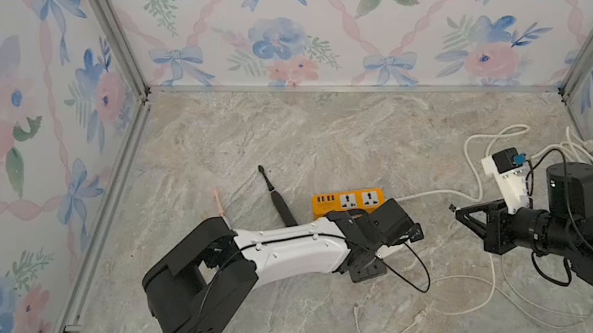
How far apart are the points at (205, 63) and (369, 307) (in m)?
0.753
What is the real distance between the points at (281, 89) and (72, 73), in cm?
51.4
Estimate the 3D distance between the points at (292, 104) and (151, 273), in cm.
74.9
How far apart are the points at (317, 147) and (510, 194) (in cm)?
54.8
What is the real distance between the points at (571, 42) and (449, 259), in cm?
66.1
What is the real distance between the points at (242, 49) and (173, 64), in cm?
20.3
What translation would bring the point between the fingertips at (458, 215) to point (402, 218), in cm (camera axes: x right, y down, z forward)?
-9.8, 0.0, -3.3
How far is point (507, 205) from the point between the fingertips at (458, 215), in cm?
10.6
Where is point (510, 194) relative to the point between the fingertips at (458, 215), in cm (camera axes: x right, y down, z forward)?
5.2, -4.5, -8.2
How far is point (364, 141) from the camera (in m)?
1.121
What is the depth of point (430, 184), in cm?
104.4
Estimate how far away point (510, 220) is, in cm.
64.3
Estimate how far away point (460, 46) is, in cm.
116.6
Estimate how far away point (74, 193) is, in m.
0.954
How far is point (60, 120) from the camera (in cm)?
90.5
